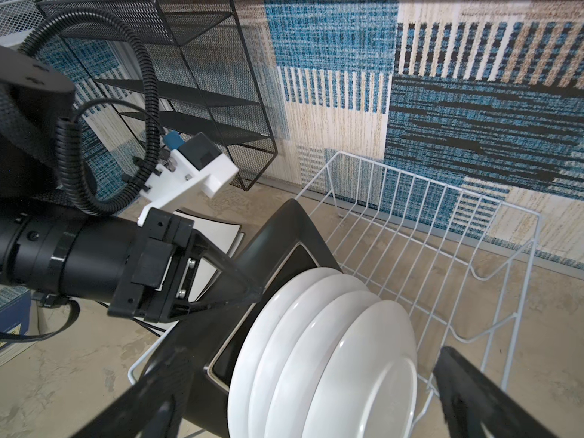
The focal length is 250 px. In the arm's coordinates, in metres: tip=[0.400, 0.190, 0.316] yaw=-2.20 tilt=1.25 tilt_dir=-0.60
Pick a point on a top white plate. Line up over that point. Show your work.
Top white plate: at (297, 285)
Spot straight below the gripper: (331, 423)
Error right in the picture: about -0.026 m
Error up in the picture: about 0.096 m
Picture right, in the arm's axes = (cos(yaw), sin(yaw)) = (cos(-2.20), sin(-2.20)) = (-0.589, -0.808)
Picture up, in the arm's axes = (-sin(yaw), cos(yaw)) = (0.808, -0.589)
Move = error right * picture right + error up * picture up = -0.026 * (-0.589, -0.808) + 0.096 * (0.808, -0.589) = (0.093, -0.036) m
Target = tip + move = (0.400, 0.190) + (0.093, -0.036) = (0.493, 0.154) m
Length of the move = sqrt(0.093^2 + (-0.036)^2) = 0.100 m
Already lined up (within 0.02 m)? 0.100 >= 0.02, so no
